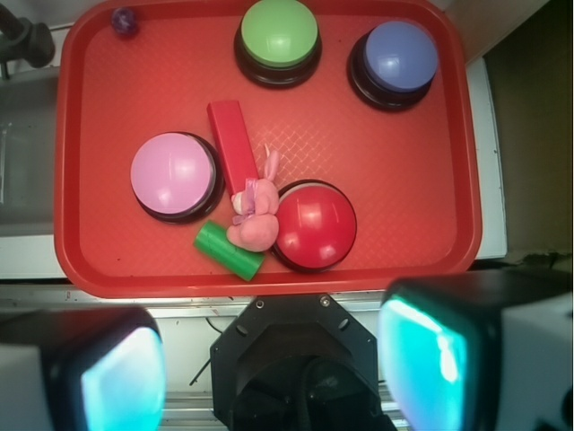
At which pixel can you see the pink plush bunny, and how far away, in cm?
(253,220), 22.8 cm

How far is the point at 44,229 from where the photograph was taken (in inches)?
11.10

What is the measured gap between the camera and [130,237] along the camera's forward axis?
0.282m

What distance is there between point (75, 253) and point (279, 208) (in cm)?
19.8

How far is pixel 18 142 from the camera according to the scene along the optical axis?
28.6 centimetres

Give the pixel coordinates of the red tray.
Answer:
(91,270)

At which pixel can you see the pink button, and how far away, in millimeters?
[172, 173], 251 millimeters

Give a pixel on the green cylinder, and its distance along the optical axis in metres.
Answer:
(229,250), 0.253 metres

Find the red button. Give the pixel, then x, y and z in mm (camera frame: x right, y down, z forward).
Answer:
(314, 225), at (35, 5, 251)

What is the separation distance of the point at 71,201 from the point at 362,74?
1.007 feet

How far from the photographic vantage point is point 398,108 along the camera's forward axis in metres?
0.292

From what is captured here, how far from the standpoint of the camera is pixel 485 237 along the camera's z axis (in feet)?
0.984

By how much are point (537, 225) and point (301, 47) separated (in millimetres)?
284

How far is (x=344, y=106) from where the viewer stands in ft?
0.979

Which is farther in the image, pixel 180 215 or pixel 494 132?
pixel 494 132

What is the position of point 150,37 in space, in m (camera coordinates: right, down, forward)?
(-0.128, -0.191, 0.296)

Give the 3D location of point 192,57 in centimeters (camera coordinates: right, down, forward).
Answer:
(-8.2, -16.7, 29.6)

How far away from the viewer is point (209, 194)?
263 mm

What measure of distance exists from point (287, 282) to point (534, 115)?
0.933 feet

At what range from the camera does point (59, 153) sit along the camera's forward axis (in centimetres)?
27.0

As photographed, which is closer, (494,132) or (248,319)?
(248,319)
